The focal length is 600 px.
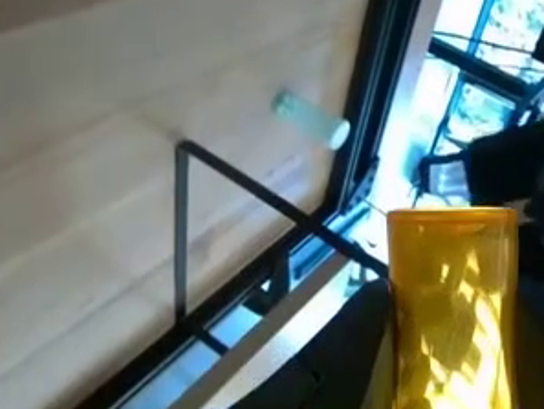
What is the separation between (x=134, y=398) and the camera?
535mm

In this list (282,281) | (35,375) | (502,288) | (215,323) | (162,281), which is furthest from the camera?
(282,281)

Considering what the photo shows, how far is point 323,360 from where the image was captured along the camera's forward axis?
74 mm

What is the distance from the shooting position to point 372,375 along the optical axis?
0.234 feet

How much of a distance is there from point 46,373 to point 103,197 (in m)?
0.142

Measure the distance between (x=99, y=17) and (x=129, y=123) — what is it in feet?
0.247

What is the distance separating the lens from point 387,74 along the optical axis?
2.041ft

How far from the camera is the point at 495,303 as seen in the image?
0.299ft

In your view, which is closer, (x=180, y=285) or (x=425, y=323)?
(x=425, y=323)

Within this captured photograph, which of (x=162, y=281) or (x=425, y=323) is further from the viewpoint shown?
(x=162, y=281)

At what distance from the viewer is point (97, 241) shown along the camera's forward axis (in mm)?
419

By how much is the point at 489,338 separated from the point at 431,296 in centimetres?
1.2

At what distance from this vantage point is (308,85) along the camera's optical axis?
0.531m

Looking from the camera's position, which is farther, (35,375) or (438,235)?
(35,375)

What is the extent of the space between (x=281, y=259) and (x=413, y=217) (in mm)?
561

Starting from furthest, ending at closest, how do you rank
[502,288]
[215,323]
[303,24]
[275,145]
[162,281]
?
[215,323]
[275,145]
[162,281]
[303,24]
[502,288]

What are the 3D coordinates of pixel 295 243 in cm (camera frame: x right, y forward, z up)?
(2.9, 67.1, -4.3)

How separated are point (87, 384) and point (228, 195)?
7.24 inches

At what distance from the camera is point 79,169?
1.216 feet

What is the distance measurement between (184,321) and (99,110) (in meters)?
0.271

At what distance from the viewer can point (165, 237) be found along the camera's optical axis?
480 millimetres

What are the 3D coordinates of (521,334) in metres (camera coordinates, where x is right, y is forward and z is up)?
(0.038, 0.086, -0.020)

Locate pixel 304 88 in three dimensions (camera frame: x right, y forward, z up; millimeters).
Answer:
(31, 531, 102)
